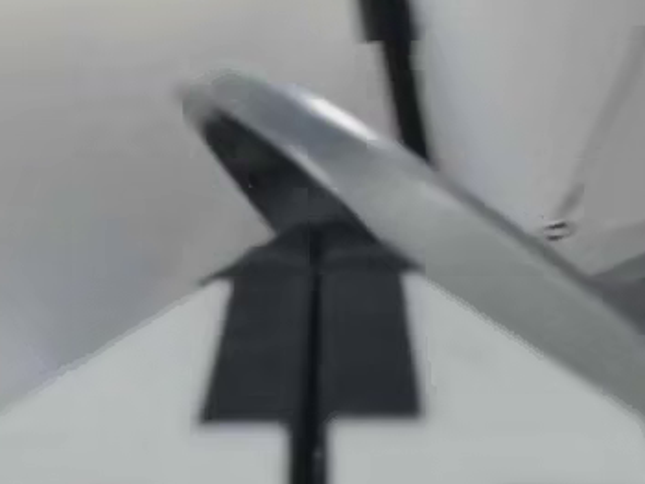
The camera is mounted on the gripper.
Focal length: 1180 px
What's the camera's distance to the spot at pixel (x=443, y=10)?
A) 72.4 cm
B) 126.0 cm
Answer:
A) 72.4 cm
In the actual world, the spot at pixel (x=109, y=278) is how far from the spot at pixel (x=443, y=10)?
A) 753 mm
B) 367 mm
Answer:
B) 367 mm
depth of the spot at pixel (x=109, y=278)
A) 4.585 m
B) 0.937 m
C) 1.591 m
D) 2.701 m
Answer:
B) 0.937 m
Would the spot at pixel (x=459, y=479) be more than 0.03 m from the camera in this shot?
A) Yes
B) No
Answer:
A) Yes
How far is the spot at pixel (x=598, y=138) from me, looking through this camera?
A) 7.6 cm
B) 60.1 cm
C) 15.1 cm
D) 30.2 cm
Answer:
B) 60.1 cm
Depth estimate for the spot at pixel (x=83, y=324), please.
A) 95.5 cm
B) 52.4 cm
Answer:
A) 95.5 cm
